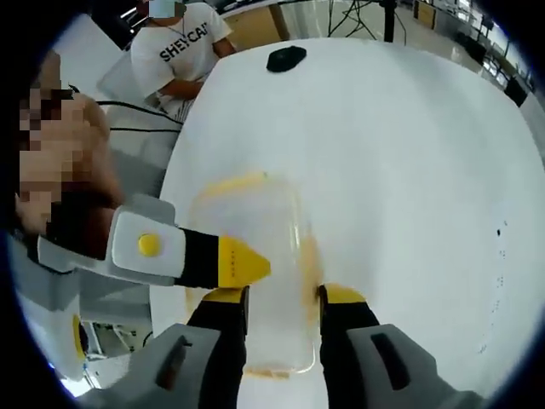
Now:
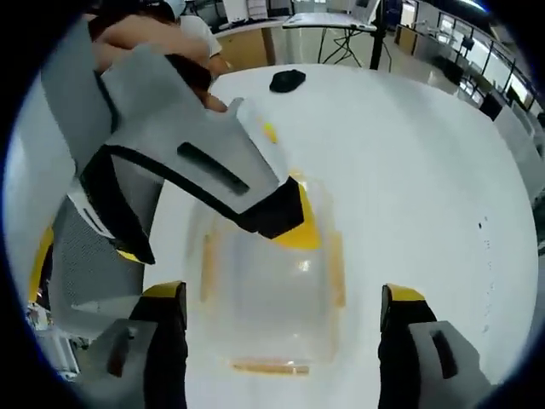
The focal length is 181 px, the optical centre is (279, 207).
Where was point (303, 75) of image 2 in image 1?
[304, 51]
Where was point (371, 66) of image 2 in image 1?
[386, 39]
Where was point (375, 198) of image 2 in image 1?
[376, 197]
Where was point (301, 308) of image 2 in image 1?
[280, 315]
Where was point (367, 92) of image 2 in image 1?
[376, 67]
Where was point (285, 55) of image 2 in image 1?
[297, 31]
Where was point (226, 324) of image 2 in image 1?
hidden
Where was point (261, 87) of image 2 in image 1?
[257, 67]
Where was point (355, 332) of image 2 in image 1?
hidden
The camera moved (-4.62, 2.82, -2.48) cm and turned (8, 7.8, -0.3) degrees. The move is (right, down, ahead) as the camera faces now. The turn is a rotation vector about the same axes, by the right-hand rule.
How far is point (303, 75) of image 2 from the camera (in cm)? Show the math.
Same point in image 1: (304, 51)
Lens distortion: too large to triangulate
Depth ≈ 34.1 cm
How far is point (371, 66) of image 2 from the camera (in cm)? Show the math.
Same point in image 1: (386, 39)
Lens distortion: too large to triangulate
Depth ≈ 48.7 cm
